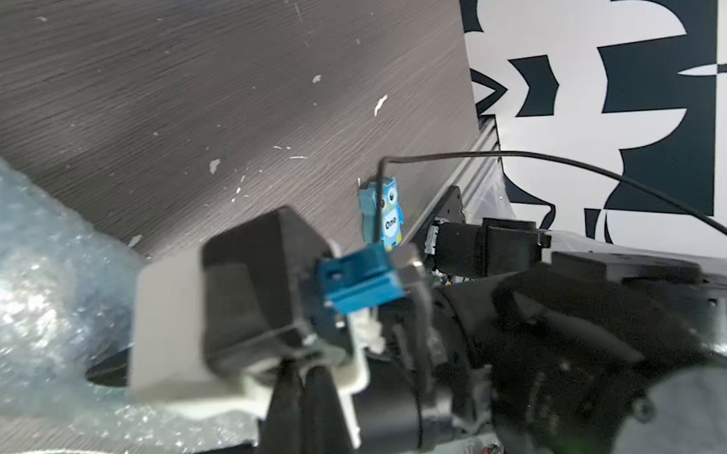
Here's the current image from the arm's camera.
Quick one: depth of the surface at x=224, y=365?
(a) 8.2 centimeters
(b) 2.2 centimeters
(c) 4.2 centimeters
a
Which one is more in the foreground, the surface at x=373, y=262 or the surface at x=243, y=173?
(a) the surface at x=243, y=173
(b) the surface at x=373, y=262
b
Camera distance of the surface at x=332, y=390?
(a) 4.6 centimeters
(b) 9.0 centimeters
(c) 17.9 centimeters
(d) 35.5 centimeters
b
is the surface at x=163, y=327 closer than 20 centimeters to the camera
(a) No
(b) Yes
b
